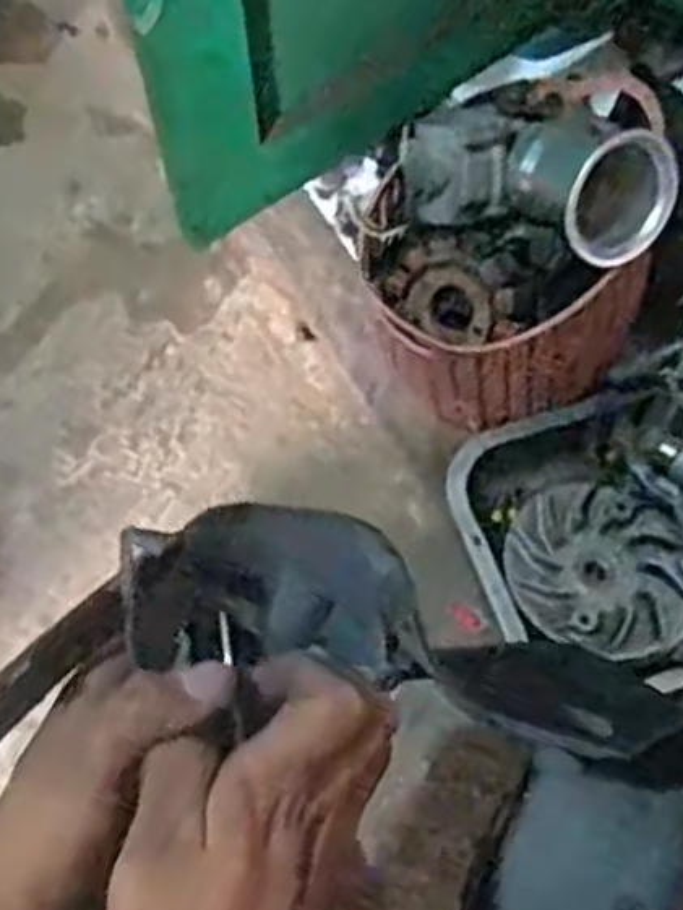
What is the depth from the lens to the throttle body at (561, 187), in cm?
60.9
